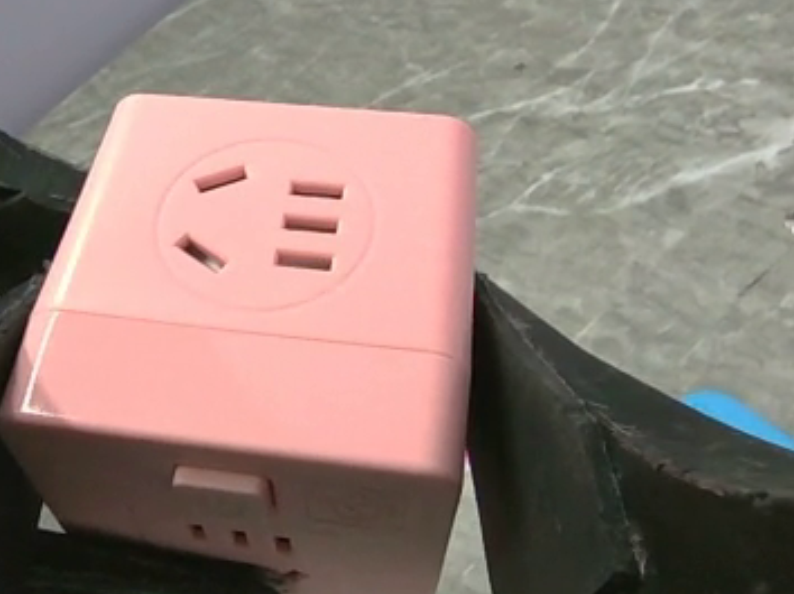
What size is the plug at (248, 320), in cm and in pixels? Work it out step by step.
Physical size ≈ 6.8 cm
Edge pixels: (214, 556), (281, 103)
Size in the image = √((281 - 214)² + (556 - 103)²) = 458 px
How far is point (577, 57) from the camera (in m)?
0.472
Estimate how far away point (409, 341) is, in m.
0.111
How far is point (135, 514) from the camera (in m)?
0.125
